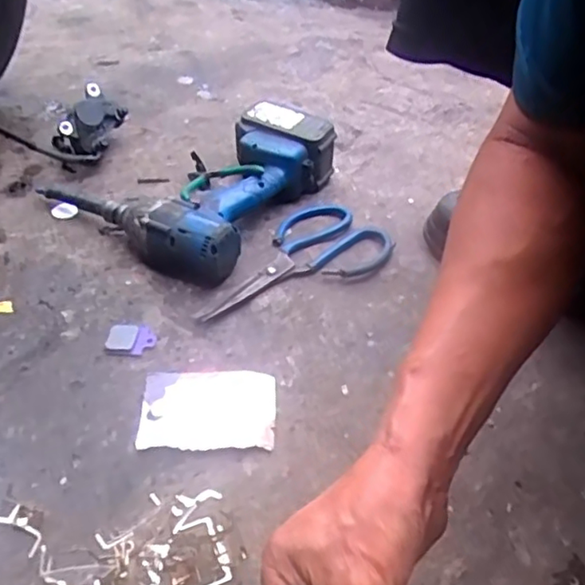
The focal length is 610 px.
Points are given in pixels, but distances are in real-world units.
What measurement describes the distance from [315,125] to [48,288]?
0.329 metres

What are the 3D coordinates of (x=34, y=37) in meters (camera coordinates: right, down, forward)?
(-0.419, -0.413, 0.995)

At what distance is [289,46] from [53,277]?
1.937ft

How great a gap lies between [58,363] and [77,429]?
2.90 inches

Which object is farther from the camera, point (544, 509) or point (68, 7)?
point (68, 7)

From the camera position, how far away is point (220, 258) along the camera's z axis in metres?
0.588

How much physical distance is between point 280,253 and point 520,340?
1.071ft

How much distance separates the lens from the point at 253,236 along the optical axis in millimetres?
654

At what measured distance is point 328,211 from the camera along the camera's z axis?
0.679 m

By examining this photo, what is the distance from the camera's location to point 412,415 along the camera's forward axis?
1.030 ft

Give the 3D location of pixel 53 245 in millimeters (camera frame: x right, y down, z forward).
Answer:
(-249, -49, 638)

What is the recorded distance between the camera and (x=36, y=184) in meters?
0.713

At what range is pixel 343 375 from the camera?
1.739 ft

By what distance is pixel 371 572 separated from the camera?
0.282 meters

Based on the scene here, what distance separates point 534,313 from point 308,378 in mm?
232

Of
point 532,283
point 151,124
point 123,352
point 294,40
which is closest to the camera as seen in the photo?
point 532,283

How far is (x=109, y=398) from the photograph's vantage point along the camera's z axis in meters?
0.508

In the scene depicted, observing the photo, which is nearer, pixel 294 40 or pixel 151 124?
pixel 151 124

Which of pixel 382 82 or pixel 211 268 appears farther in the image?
pixel 382 82

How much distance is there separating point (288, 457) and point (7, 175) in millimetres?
494

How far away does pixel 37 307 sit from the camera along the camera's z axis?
0.583 metres

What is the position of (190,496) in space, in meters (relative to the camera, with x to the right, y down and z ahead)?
(-0.074, 0.149, 0.448)

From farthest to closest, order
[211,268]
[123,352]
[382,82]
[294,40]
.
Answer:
[294,40], [382,82], [211,268], [123,352]
